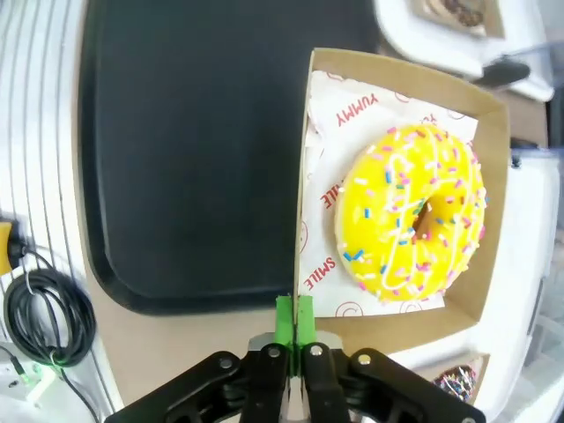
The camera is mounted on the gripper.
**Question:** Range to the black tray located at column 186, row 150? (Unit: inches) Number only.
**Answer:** 10.0

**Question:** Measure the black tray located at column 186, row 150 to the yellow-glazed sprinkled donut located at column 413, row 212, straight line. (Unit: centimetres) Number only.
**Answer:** 19.5

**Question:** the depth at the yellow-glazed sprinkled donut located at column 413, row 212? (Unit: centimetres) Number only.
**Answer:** 12.7

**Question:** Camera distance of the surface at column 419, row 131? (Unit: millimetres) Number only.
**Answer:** 126

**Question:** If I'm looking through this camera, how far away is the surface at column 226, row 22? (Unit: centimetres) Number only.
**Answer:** 24.2

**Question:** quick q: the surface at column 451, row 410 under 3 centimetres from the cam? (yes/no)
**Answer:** No.

